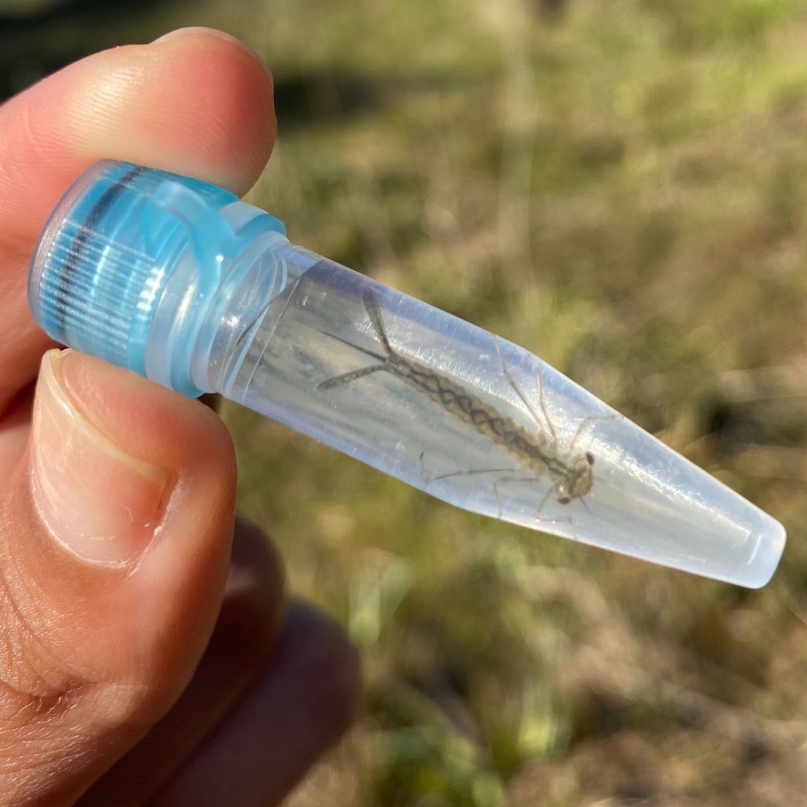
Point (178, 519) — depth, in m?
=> The camera is 0.078 m from point (178, 519).
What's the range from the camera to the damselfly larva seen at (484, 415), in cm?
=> It's roughly 7.5 cm from the lens.
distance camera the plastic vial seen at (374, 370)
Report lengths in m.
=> About 0.075 m.
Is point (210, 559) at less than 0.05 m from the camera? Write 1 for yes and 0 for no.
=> 0
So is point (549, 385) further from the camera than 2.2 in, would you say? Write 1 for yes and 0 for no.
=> 1
